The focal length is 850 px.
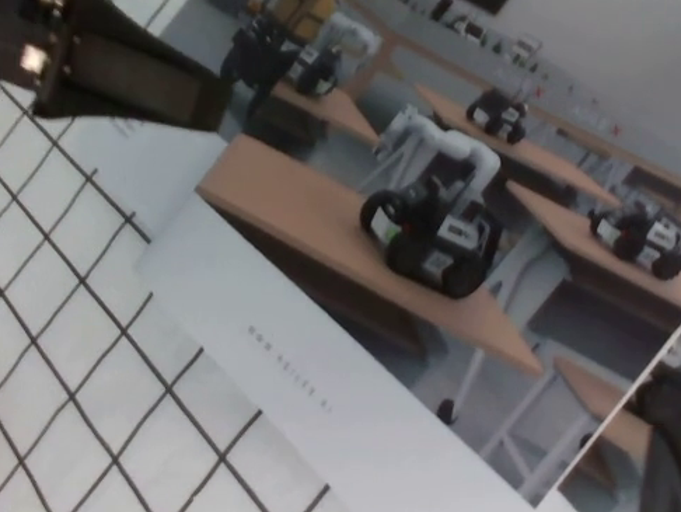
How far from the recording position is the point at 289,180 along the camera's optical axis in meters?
0.380

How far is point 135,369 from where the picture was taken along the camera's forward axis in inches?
15.97

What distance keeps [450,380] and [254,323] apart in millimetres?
93

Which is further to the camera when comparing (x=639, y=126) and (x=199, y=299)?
(x=199, y=299)

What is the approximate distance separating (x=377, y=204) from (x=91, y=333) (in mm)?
171

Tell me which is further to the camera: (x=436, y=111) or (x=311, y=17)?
(x=311, y=17)

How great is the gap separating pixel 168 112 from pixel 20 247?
189 mm

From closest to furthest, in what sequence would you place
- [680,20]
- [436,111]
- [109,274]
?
[680,20] < [436,111] < [109,274]

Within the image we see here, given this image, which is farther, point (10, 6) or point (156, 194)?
point (156, 194)

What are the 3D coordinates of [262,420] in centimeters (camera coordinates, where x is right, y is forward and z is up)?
(-3.3, 35.9, -6.9)

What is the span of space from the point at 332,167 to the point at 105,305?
0.476 feet

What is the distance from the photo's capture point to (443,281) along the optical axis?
322 mm

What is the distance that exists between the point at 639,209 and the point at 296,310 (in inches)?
5.49

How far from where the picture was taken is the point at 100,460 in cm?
39.6

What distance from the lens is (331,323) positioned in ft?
1.111

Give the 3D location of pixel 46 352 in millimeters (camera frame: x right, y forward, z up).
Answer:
(-149, 441, -49)

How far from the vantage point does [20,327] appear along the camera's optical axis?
1.506 feet

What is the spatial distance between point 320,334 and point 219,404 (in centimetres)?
6.5

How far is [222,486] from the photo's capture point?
35.7cm

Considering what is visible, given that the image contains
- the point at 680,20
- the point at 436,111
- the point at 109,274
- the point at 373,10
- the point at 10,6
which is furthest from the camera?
the point at 109,274

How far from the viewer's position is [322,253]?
1.160ft

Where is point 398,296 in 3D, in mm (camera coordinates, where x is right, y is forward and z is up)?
(23, 329, -16)

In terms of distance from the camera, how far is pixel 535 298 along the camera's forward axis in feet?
0.992
